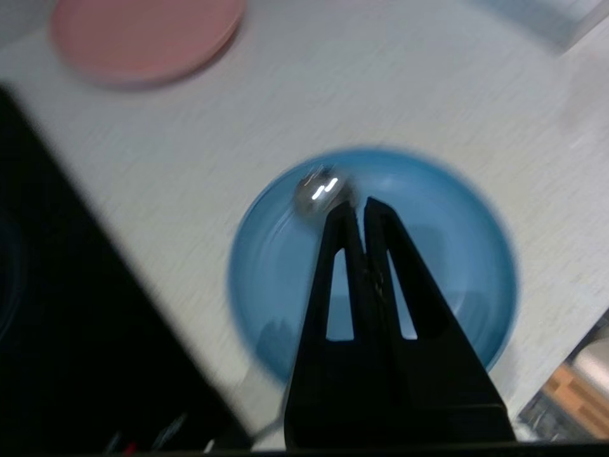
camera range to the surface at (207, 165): 35.6 centimetres
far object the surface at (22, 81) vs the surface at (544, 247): the surface at (22, 81)
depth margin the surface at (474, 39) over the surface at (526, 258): 8.4 centimetres
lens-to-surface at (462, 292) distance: 28.6 centimetres
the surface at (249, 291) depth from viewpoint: 30.4 centimetres
